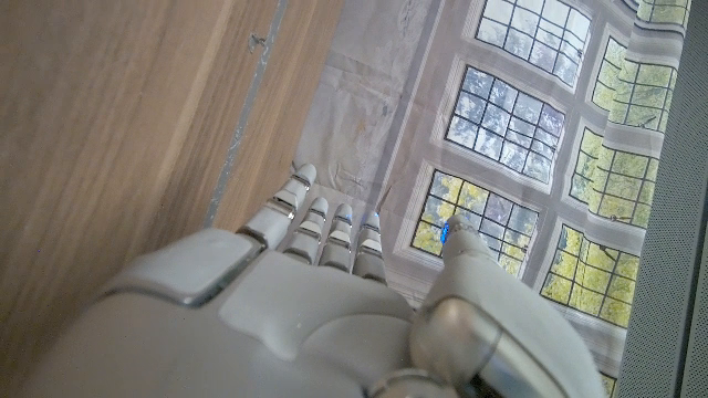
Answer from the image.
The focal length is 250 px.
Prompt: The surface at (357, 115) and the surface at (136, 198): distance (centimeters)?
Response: 44.4 centimeters

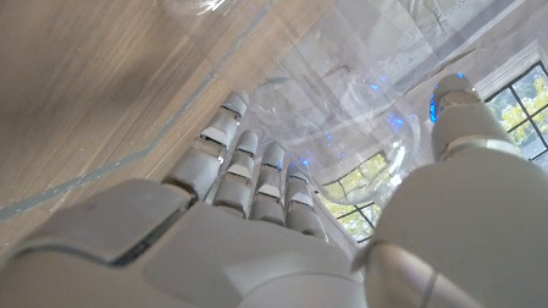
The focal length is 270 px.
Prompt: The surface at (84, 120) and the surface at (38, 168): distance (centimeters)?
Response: 4.0 centimeters

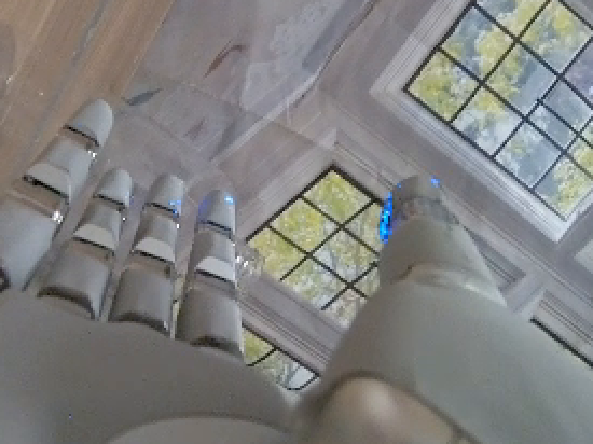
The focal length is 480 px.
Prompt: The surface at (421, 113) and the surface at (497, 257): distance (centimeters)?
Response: 21.1 centimeters

